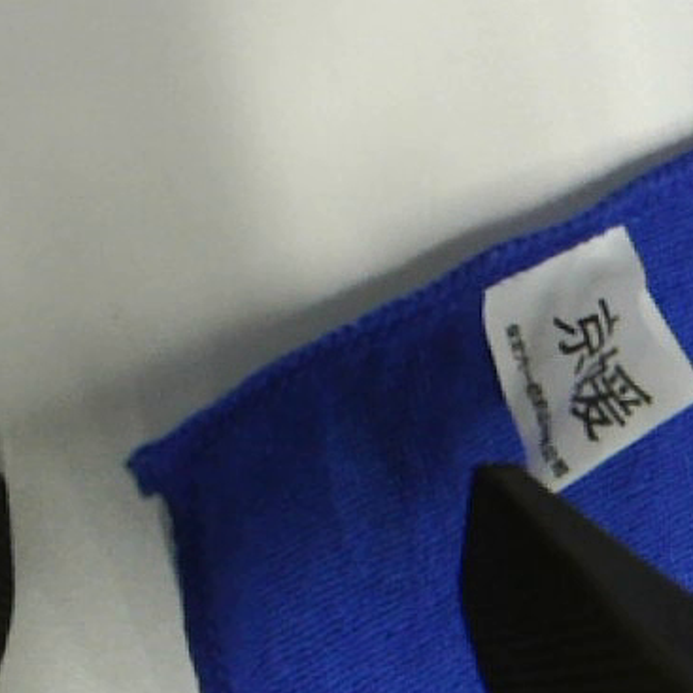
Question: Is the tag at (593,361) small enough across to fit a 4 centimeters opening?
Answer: yep

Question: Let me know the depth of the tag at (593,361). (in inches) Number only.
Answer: 5

